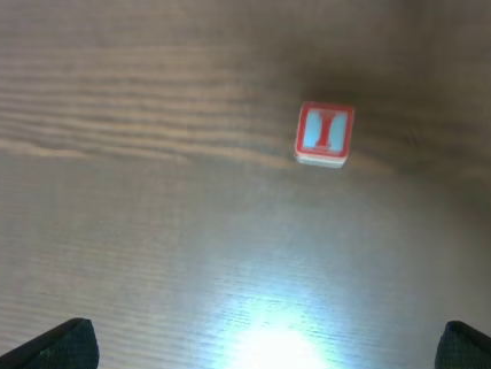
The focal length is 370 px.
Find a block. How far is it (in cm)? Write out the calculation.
Pixel: (325, 118)
Opposite edges: (297, 131), (350, 138)
Apparent size = √((350 − 297)² + (138 − 131)²) = 53 px
Physical size ≈ 3.1 cm
Distance = focal length × physical size / apparent size = 370 × 3.1 / 53 = 21.6 cm
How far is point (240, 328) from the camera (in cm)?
25.3
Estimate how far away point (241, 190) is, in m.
0.25
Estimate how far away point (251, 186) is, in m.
0.25
